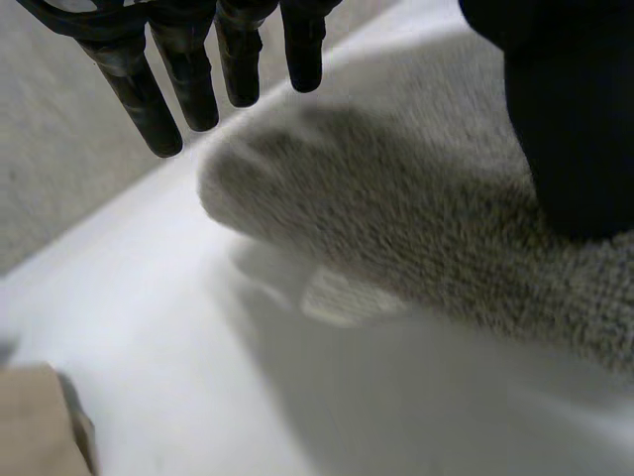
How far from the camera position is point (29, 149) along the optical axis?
1.711 ft

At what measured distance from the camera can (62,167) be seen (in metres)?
0.55

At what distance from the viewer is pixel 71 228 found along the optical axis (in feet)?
1.87

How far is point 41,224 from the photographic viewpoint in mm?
552

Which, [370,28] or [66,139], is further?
[370,28]

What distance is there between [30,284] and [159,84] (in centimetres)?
32.6

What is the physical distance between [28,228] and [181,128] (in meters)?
0.26

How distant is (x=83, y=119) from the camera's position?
54.3 centimetres

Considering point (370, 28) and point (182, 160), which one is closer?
point (182, 160)

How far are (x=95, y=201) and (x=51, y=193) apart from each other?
5.6 centimetres

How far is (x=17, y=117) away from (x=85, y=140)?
0.08 metres

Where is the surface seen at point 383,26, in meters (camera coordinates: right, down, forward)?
(0.107, -0.348, 0.625)

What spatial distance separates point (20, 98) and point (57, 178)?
10.8cm

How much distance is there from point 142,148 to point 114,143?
3.8 cm

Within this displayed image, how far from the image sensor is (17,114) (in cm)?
50.5

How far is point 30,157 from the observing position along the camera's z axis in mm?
525

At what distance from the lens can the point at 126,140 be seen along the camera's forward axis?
1.895 feet

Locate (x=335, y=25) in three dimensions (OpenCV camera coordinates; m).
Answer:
(0.031, -0.386, 0.691)

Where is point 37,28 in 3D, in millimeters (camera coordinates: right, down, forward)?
(-358, -271, 492)

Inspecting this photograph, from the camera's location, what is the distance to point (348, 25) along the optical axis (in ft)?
2.31
